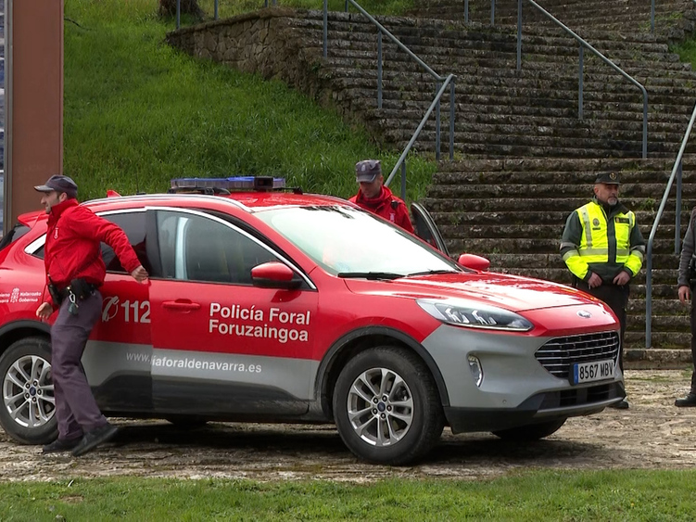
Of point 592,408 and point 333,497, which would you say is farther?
point 592,408

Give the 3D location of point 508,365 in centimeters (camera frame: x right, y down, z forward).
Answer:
(89, 58, 768)

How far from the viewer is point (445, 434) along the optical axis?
9.25 m

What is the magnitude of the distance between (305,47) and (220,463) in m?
14.8

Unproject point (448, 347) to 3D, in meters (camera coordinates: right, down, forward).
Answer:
(0.55, 0.48, 7.68)

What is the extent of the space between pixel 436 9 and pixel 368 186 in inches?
799

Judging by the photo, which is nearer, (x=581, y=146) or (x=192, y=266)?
(x=192, y=266)

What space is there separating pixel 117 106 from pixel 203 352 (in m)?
13.7

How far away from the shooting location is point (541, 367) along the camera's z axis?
7.76 metres

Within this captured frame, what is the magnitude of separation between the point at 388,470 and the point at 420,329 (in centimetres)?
80

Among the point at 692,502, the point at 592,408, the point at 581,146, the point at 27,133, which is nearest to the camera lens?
the point at 692,502

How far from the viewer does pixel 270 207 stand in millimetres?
8832

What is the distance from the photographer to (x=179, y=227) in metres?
8.87

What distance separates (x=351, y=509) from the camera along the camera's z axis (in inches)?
252

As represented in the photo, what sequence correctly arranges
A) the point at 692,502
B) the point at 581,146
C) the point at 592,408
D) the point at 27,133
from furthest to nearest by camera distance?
the point at 581,146, the point at 27,133, the point at 592,408, the point at 692,502

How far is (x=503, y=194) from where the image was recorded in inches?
692

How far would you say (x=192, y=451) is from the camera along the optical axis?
8667 mm

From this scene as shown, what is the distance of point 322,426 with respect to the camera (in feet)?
32.9

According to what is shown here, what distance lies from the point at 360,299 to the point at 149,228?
1.70m

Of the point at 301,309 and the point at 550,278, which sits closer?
the point at 301,309

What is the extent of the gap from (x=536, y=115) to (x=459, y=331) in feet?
47.7

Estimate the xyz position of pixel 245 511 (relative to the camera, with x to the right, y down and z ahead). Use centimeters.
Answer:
(-48, 116, 644)

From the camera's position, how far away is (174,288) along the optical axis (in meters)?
8.66
